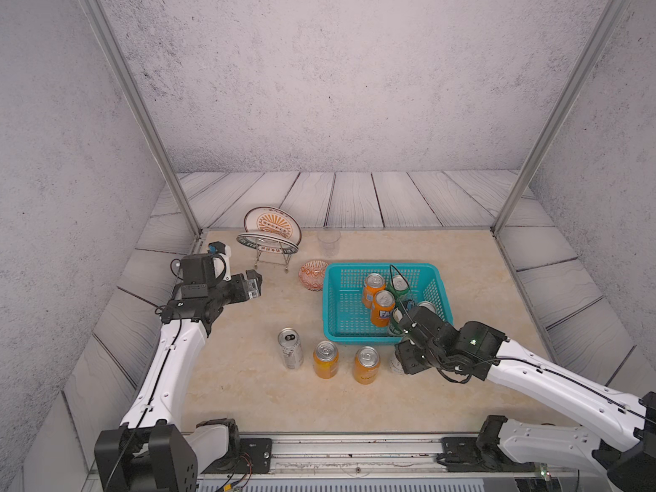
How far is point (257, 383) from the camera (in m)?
0.864
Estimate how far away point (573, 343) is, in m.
0.894
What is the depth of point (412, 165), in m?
1.054
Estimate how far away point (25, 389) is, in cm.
57.1
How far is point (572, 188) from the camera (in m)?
0.891
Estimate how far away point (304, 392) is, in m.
0.850
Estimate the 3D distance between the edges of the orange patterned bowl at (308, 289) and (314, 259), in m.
0.103
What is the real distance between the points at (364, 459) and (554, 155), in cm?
100.1
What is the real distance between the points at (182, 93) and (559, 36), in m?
0.988
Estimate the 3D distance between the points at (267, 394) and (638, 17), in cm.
123.1
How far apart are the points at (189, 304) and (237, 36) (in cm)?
66.5
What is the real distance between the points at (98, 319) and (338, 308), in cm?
62.9
